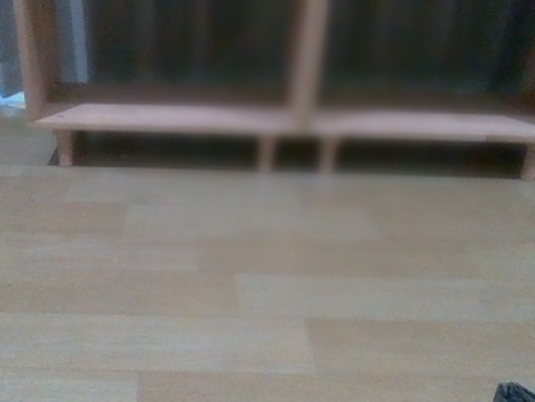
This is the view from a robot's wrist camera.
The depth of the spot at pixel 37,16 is one hundred thirty-seven centimetres.
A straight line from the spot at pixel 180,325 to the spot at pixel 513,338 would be forty-nine centimetres long.
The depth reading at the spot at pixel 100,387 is seventy-nine centimetres.
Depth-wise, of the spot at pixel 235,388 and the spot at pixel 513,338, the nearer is the spot at pixel 235,388.
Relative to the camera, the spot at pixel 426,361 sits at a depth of ninety-two centimetres.
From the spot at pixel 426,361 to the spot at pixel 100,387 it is forty-five centimetres.
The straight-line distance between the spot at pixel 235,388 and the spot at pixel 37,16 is ninety-five centimetres.
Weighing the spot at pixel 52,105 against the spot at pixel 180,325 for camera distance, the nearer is the spot at pixel 180,325.
